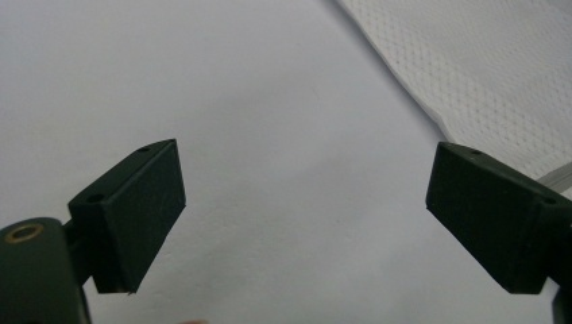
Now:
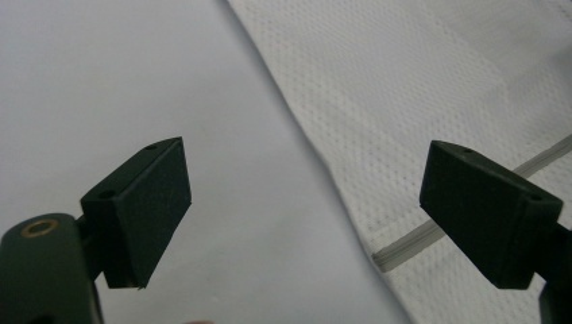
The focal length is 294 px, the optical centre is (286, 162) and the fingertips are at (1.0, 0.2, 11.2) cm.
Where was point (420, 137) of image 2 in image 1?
[524, 97]
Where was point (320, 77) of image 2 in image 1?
[428, 50]
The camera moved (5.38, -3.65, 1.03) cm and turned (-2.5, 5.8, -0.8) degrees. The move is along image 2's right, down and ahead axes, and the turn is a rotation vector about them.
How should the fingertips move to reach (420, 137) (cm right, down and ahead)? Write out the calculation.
In image 1: (524, 97)
Lens distortion: small
Without the rotation = (524, 97) rotated by (2.5, -5.8, 0.8) degrees = (481, 92)
Disparity in x = 481 - 420 = 61 px
Pixels from centre = 481 - 286 = 195 px
Depth = (focal length * move right - pixels from centre * move ahead) / disparity = (294 * 5.38 - 195 * 1.03) / 61 = (1581.72 - 200.85) / 61 = 1380.87 / 61 = 22.6 cm
Right of the camera = (x - centre x) * depth / focal length = (420 - 286) * 22.6 / 294 = 10.3 cm
Down from the camera = (y - centre y) * depth / focal length = (137 - 162) * 22.6 / 294 = -1.9 cm
From the fingertips = (right, down, depth) - fingertips = (10.3, -1.9, 22.6) - (1.0, 0.2, 11.2) = (9.3, -2.1, 11.4) cm
Between the fingers? no
